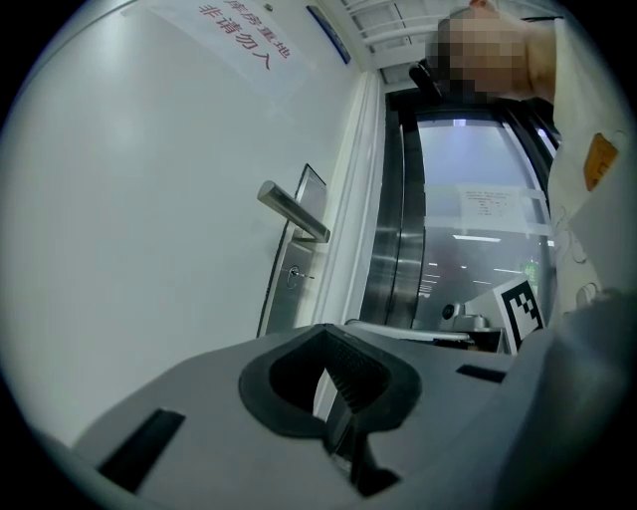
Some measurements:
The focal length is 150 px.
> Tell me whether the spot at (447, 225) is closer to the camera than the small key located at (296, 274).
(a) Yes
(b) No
(b)
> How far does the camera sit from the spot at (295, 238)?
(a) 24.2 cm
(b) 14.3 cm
(a)
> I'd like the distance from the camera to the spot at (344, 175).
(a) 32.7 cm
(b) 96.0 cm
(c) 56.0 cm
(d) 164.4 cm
(a)
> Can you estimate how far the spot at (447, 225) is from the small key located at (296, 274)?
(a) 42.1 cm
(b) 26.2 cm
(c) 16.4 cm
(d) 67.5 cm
(d)
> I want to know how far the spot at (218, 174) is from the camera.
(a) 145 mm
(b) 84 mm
(a)
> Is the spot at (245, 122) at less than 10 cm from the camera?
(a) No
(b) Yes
(a)
